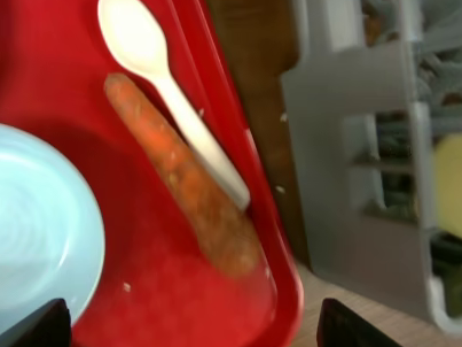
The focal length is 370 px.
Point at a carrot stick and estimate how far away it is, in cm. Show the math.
Position in the image: (224, 230)
Edge pixels: (108, 79), (252, 271)
Apparent span = sqrt((252 - 108)^2 + (271 - 79)^2) = 240 px
Real span ≈ 14.3 cm
Distance from the camera = focal length * real span / apparent span = 370 * 14.3 / 240 = 22.0 cm
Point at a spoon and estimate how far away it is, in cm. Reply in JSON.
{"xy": [134, 37], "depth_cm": 22.0}
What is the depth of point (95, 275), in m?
0.195
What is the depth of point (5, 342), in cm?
6.9
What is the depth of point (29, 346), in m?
0.072
